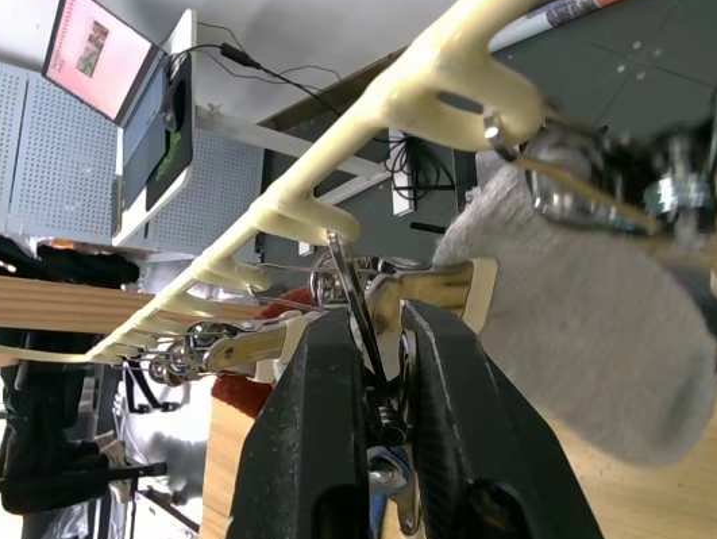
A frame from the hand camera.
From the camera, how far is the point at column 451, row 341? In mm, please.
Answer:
80
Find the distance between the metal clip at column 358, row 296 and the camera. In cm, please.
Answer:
9.3
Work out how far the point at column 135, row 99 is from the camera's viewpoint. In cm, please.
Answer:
126.5
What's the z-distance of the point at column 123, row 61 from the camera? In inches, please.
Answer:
46.4
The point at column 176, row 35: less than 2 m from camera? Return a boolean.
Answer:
True
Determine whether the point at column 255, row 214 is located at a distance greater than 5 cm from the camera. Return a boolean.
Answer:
True
